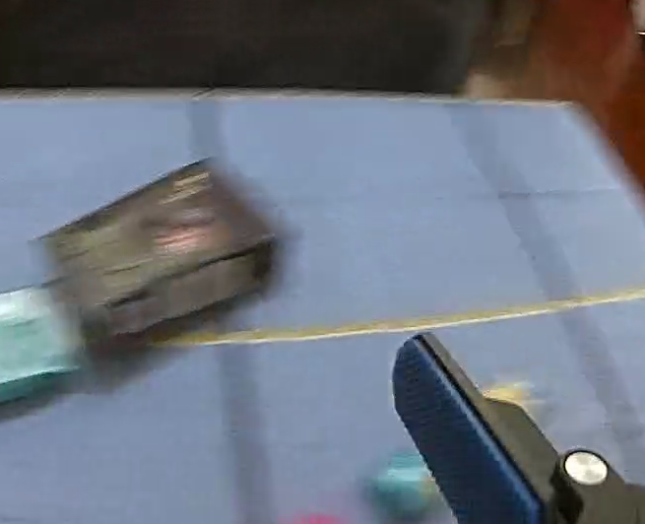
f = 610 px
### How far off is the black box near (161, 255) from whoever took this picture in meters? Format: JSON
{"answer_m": 0.221}

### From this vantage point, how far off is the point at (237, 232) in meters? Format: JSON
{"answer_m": 0.239}

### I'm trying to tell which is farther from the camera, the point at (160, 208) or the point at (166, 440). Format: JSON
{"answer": "point at (160, 208)"}

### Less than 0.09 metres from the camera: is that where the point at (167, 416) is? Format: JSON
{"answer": false}

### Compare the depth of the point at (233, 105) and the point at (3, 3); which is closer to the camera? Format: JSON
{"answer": "point at (233, 105)"}

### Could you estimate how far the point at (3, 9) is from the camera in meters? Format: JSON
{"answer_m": 0.526}

